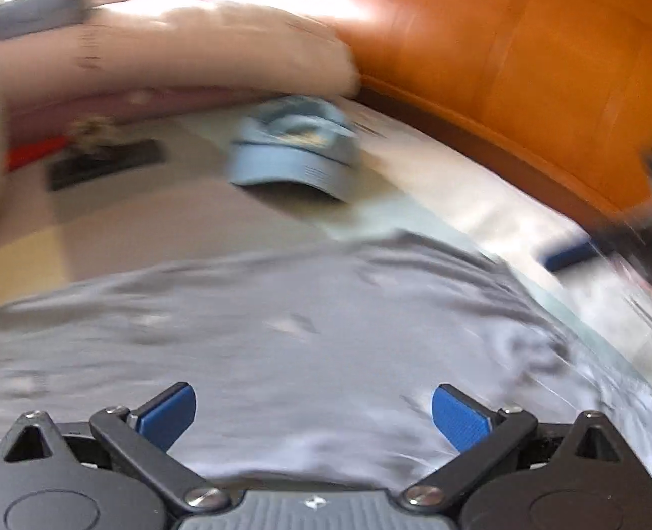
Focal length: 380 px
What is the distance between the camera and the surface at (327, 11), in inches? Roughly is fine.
36 in
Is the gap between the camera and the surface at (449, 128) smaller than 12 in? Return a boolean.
False
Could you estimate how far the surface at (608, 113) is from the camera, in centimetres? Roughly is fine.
50 cm
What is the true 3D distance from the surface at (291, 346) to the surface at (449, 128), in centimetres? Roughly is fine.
66 cm
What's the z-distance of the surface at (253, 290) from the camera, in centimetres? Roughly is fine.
29 cm
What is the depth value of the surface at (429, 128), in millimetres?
772 mm
